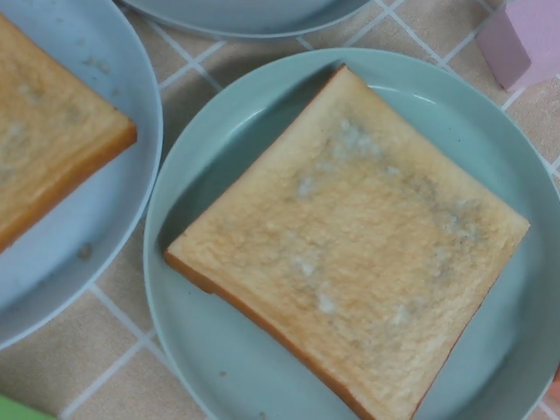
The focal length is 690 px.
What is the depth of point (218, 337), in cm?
27.8
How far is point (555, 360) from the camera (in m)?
0.295
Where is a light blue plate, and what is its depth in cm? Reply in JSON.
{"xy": [245, 378], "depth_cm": 27.5}
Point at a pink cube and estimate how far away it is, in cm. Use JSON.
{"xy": [529, 39], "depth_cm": 34.2}
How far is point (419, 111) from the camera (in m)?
0.342
